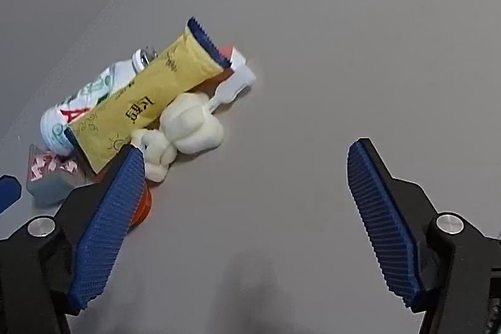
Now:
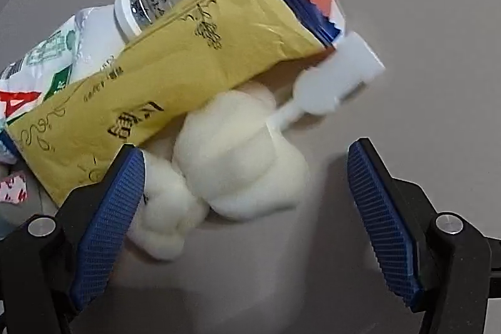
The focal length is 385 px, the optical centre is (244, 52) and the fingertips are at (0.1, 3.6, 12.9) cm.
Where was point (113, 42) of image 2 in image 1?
[130, 76]
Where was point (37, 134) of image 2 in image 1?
[89, 122]
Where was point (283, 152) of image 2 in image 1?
[208, 118]
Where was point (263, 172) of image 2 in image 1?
[199, 126]
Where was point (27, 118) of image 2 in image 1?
[82, 119]
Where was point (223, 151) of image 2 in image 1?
[178, 114]
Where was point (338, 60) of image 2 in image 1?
[234, 77]
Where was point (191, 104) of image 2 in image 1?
[166, 100]
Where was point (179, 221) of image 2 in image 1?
[161, 155]
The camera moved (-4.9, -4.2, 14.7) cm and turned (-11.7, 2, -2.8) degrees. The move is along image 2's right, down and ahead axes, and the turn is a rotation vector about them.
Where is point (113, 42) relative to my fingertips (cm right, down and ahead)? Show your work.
Same point in image 1: (130, 76)
Lens distortion: small
Corrected for the turn = (130, 76) rotated by (11.7, -2, 2.8) degrees = (115, -9)
Disparity in y = -9 - 42 = -51 px
Pixels from centre = -9 - 52 = -61 px
Depth = (focal length * move down - pixels from centre * move ahead) / disparity = (385 * (-4.2) - (-61) * 14.7) / (-51) = (-1617 - (-896.7)) / (-51) = -720.3 / (-51) = 14.1 cm
Right of the camera ~ -5.1 cm
Down from the camera ~ -0.4 cm
From the fingertips = (right, down, depth) - fingertips = (-5.1, -0.4, 14.1) - (0.1, 3.6, 12.9) = (-5.2, -4.0, 1.2) cm
Would closing now pinch that exact spot? no
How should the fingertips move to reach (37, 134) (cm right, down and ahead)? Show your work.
Same point in image 1: (89, 122)
Lens distortion: noticeable, but triangulation still works here
Corrected for the turn = (89, 122) rotated by (11.7, -2, 2.8) degrees = (74, 35)
Disparity in y = 35 - 134 = -99 px
Pixels from centre = 35 - 52 = -17 px
Depth = (focal length * move down - pixels from centre * move ahead) / disparity = (385 * (-4.2) - (-17) * 14.7) / (-99) = (-1617 - (-249.9)) / (-99) = -1367.1 / (-99) = 13.8 cm
Right of the camera ~ -8.4 cm
Down from the camera ~ 3.3 cm
From the fingertips = (right, down, depth) - fingertips = (-8.4, 3.3, 13.8) - (0.1, 3.6, 12.9) = (-8.5, -0.3, 0.9) cm
Would closing now pinch that exact spot? no
